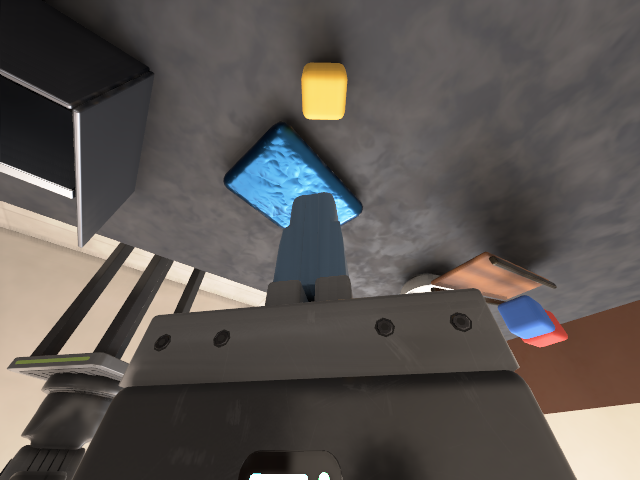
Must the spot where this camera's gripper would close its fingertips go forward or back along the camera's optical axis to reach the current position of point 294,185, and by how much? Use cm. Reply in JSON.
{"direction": "forward", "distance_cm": 20.2}

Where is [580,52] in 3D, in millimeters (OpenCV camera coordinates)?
(267, -192, 249)

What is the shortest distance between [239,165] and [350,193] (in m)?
0.157

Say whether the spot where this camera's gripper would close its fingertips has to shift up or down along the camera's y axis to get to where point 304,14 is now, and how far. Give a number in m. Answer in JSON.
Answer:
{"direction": "up", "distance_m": 0.204}

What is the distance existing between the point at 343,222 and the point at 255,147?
167mm

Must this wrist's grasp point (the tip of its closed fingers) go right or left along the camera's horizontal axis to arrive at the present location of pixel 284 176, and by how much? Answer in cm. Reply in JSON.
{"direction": "left", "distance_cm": 4.7}

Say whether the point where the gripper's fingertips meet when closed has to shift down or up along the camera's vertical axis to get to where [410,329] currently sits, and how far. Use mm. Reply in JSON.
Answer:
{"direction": "down", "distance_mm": 31}

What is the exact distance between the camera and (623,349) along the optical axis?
90.7 centimetres

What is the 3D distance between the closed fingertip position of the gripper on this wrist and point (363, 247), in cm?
34.8

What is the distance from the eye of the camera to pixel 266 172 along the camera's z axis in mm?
319

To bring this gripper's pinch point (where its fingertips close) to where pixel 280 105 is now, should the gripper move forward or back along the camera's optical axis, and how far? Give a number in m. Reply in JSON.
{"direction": "forward", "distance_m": 0.157}

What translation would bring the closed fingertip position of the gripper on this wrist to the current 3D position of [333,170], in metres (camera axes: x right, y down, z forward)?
(0.020, -0.090, 0.218)

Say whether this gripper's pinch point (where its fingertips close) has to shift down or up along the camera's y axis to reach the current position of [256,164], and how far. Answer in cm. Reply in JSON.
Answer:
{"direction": "up", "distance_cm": 8.7}

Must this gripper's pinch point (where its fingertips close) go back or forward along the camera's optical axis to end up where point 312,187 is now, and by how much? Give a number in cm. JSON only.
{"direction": "forward", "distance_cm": 20.4}

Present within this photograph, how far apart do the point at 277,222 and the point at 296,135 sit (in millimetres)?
138

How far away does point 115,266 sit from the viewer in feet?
1.987

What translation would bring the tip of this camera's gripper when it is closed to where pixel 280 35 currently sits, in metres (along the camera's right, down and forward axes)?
(-0.039, -0.194, 0.111)

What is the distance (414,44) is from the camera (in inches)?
9.69

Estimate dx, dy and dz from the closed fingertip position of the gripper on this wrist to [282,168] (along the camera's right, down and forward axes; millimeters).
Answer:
(-48, -83, 184)

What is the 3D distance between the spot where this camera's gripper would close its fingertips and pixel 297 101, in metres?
0.218
